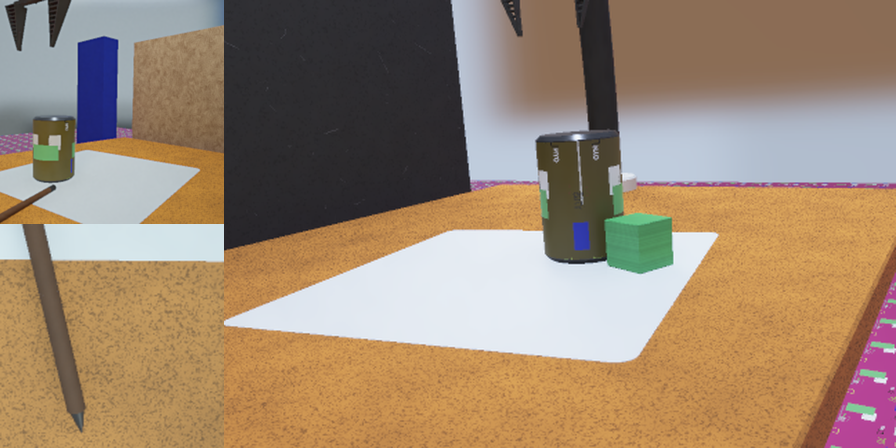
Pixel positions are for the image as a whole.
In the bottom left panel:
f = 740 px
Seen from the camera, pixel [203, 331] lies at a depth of 36.5 centimeters.
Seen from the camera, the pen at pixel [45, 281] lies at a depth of 33.5 centimeters.
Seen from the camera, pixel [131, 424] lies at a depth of 38.4 centimeters.
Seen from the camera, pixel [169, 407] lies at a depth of 38.1 centimeters.
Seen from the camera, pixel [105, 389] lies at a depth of 37.4 centimeters.
